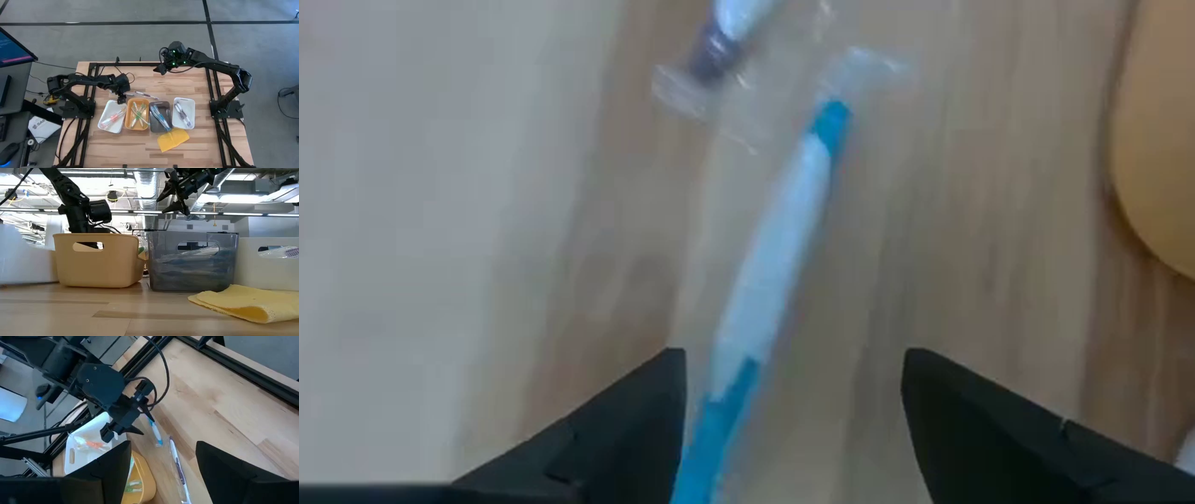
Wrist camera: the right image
<question>How far is the loose blue-and-white toothbrush at (755,324) from where the picture was taken, in inches? A rough figure will do. Digits only.</question>
<answer>5</answer>
<question>Quick one: depth of the spot at (1171,164), in inches? A rough figure will do. Digits only.</question>
<answer>5</answer>
<question>Based on this photo, what's the distance between the loose blue-and-white toothbrush at (755,324) and the spot at (518,99), in inches? A rough figure will do. Digits only.</question>
<answer>3</answer>
<question>From this vantage point, how far off is the spot at (460,230), in inches? A rough figure will do. Digits only.</question>
<answer>5</answer>
<question>Range to the spot at (1015,54), in inches? A rough figure will do. Digits only.</question>
<answer>5</answer>
<question>distance from the spot at (1171,164) to the spot at (460,230), in inches? A rough figure will do. Digits only.</question>
<answer>6</answer>
<question>The spot at (688,91) — depth, in inches? A rough figure will do. Digits only.</question>
<answer>5</answer>
<question>What distance is there between the spot at (823,470) and the spot at (1015,54), in inches? A rough figure will do. Digits only.</question>
<answer>4</answer>
